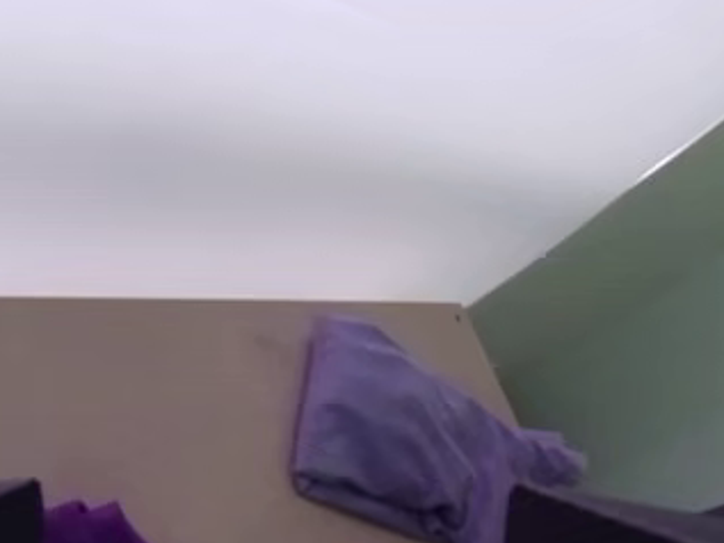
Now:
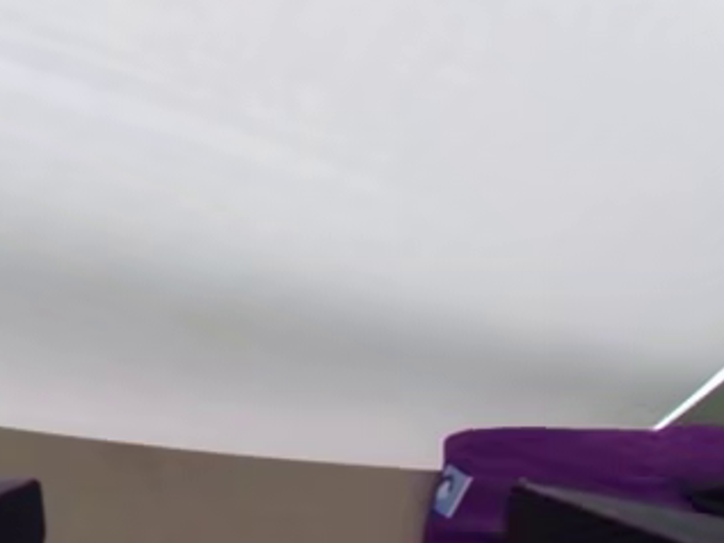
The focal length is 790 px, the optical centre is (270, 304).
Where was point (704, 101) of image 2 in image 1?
out of view
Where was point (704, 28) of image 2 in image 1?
out of view
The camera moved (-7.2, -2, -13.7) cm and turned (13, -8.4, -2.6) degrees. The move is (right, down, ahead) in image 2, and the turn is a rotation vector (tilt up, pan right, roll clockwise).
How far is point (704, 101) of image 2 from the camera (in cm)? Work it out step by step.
In image 1: out of view, so can't triangulate
Depth by eye ≈ 54.2 cm
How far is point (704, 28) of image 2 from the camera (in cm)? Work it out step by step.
In image 1: out of view, so can't triangulate
Depth by eye ≈ 47.9 cm
